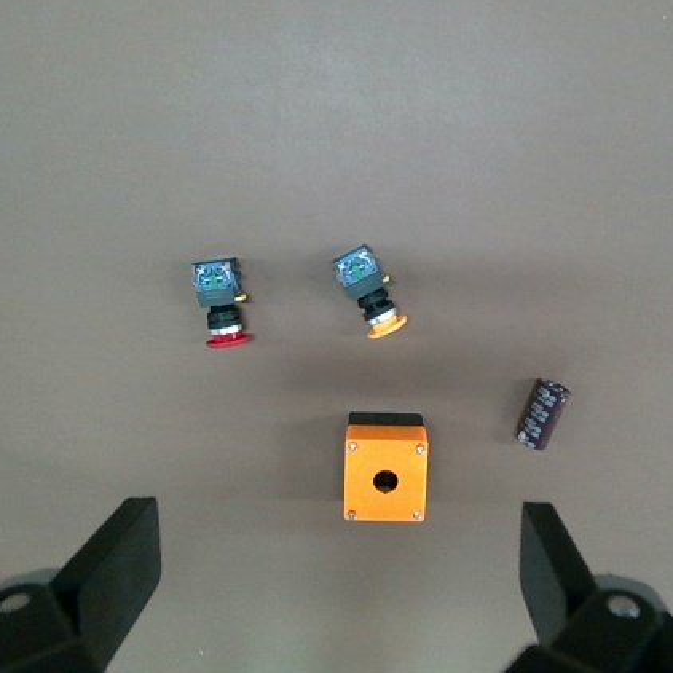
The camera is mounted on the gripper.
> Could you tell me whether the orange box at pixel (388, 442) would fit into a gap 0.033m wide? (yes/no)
no
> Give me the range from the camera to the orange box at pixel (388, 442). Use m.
I'd estimate 0.541m.
